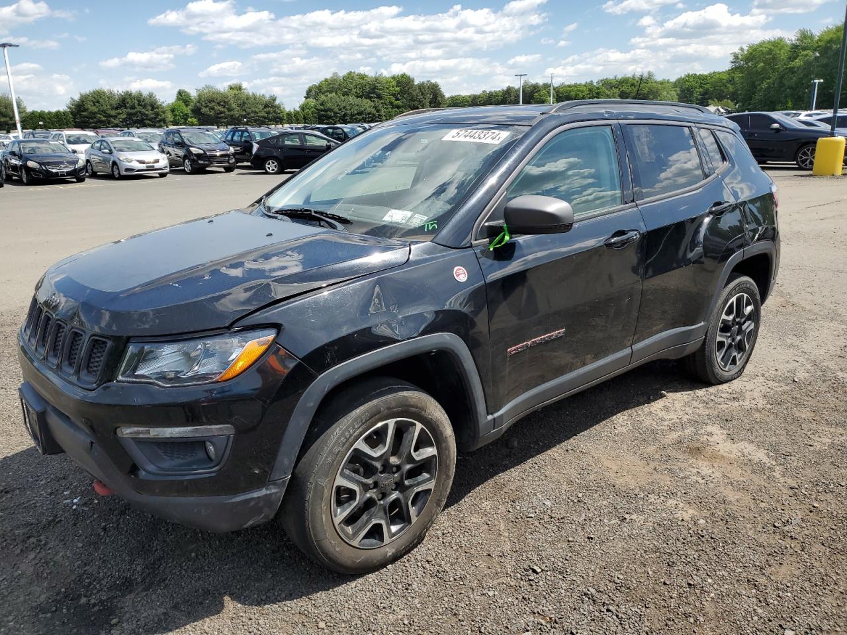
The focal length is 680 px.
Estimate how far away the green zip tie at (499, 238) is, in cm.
299.6
